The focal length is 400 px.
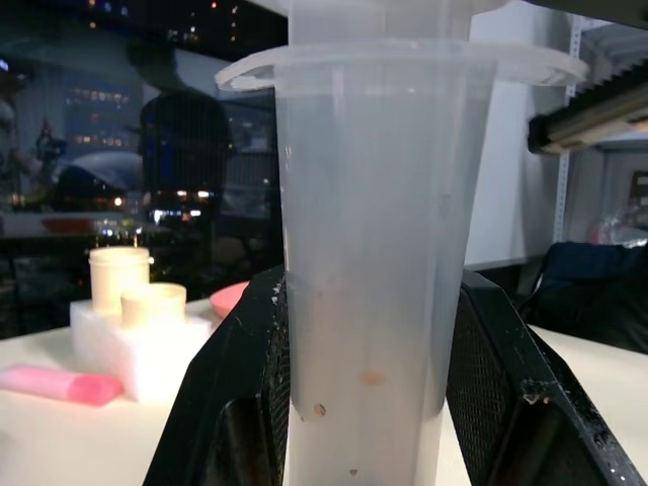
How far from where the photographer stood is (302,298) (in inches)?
3.09

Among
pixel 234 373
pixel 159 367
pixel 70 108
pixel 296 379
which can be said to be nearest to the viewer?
pixel 234 373

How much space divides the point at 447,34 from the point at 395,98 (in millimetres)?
17

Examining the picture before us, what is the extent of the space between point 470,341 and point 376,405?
22 mm

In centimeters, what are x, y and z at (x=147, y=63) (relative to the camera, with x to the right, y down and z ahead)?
(-39.0, -40.4, 88.3)

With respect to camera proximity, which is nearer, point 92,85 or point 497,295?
point 497,295

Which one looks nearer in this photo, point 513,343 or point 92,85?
point 513,343

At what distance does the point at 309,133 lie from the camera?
0.228ft

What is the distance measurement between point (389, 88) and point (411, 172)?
0.014 m

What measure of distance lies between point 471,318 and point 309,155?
4.1 cm

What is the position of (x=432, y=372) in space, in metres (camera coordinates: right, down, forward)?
(0.021, 0.025, 0.077)

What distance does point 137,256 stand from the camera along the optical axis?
17.38 inches

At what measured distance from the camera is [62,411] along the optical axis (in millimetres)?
353

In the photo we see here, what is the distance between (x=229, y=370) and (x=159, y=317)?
355 mm

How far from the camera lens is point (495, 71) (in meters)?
0.067

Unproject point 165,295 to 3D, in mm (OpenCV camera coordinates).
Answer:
(-161, 53, 410)

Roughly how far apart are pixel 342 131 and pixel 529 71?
35mm

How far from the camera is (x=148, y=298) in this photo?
0.396 meters

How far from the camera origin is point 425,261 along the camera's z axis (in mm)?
70

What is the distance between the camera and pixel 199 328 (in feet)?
1.345

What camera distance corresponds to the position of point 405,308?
7.2cm

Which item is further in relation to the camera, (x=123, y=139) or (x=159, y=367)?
(x=123, y=139)

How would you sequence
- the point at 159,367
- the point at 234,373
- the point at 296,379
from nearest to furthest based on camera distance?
the point at 234,373 < the point at 296,379 < the point at 159,367
